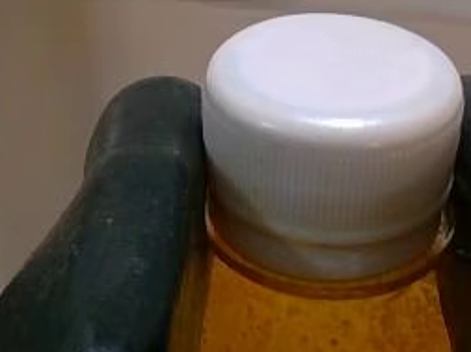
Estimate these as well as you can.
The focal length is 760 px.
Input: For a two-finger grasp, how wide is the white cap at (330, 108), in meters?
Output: 0.026
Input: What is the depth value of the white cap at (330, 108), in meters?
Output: 0.075
